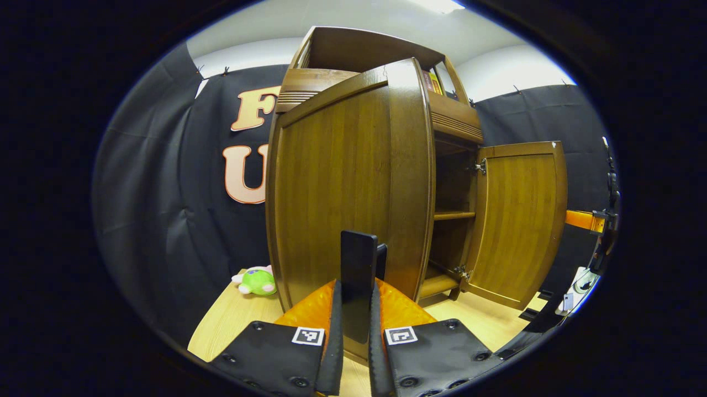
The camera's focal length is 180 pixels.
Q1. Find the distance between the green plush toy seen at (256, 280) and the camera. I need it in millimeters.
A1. Somewhere near 525 mm.

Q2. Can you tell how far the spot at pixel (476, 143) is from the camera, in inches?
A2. Approximately 15.7 in.

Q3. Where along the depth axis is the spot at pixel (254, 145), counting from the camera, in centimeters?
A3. It's 75.7 cm away.

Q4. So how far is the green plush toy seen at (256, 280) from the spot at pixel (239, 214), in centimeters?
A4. Roughly 43.4 cm in a straight line.

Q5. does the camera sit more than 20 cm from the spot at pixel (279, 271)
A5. Yes

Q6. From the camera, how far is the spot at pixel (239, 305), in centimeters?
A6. About 43.4 cm.

